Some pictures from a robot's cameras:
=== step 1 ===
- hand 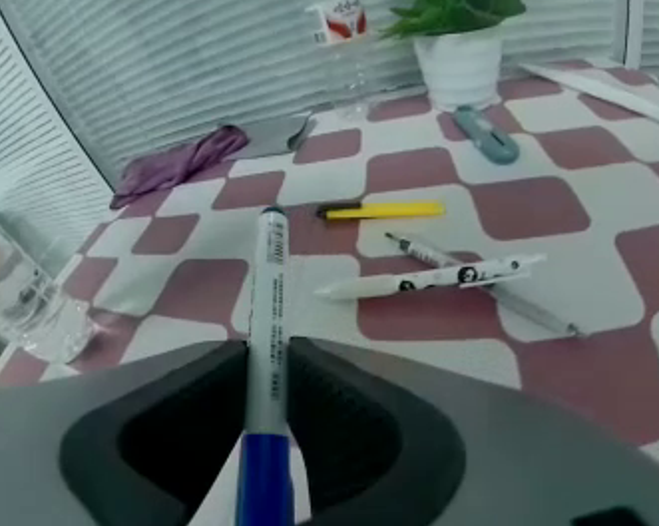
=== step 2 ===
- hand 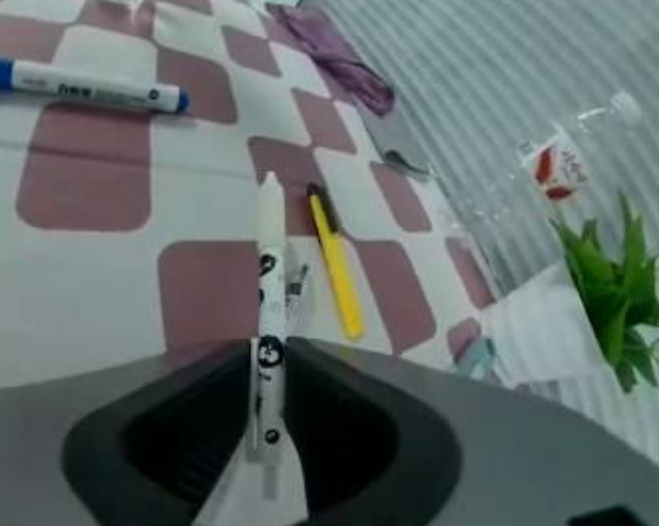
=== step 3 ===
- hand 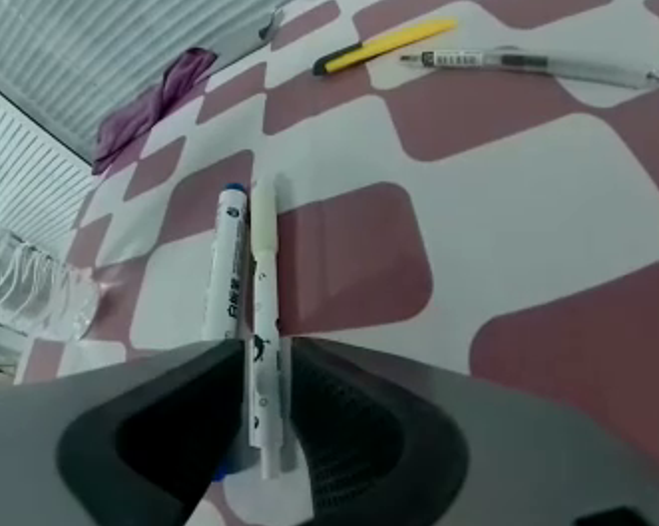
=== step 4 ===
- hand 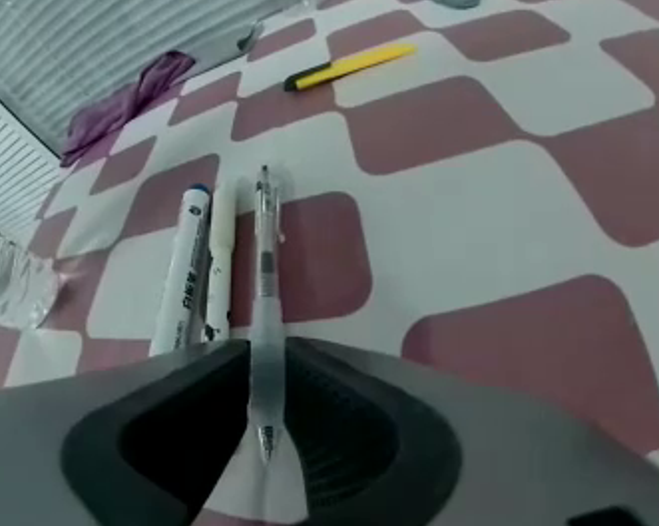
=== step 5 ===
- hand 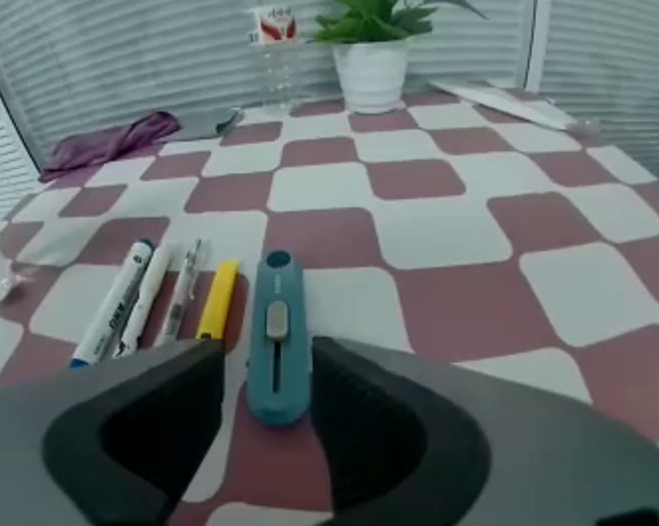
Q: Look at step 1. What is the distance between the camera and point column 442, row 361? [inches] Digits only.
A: 6.7
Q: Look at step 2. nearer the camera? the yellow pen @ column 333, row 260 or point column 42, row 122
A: point column 42, row 122
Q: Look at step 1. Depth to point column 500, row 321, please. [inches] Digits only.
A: 6.9
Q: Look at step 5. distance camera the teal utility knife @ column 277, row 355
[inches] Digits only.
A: 6.3
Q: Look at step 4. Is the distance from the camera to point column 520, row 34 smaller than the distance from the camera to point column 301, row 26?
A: yes
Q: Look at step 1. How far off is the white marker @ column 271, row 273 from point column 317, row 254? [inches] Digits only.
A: 4.8
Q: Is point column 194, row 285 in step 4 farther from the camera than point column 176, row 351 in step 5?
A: yes
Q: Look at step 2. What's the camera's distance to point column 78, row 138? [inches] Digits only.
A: 4.5
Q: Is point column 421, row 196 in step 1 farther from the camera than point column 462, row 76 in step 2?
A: no
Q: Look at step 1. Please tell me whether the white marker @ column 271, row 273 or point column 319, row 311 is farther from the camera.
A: point column 319, row 311
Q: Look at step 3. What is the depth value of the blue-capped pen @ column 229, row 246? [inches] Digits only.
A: 5.7
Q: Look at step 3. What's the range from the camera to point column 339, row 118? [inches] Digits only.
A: 6.7
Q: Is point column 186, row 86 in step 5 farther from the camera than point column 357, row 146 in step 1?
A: yes
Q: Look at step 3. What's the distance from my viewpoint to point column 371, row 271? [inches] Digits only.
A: 4.9
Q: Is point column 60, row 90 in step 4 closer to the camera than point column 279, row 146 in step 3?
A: no
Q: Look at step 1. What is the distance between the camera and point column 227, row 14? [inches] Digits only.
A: 13.2
